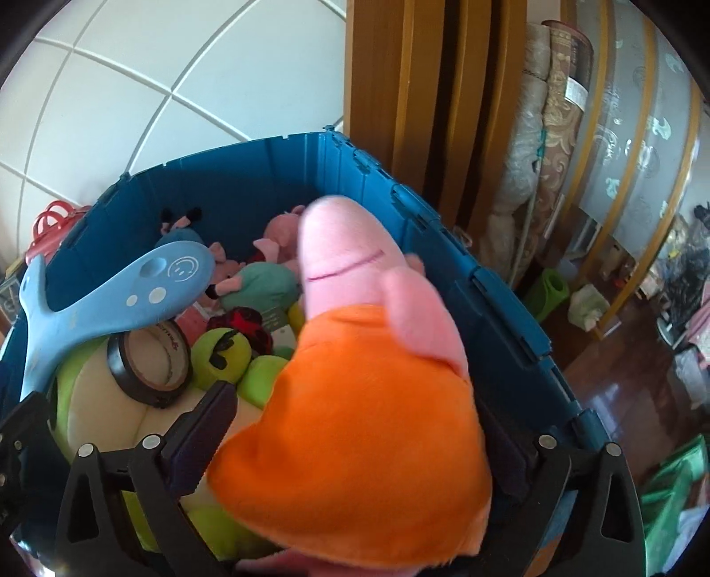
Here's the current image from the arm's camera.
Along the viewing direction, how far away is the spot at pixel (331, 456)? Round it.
Somewhere near 7 cm.
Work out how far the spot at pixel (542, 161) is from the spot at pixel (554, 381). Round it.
Just about 93 cm.
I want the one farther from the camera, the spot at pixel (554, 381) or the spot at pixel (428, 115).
The spot at pixel (428, 115).
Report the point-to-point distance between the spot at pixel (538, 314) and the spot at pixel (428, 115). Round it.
Estimated: 86 cm.
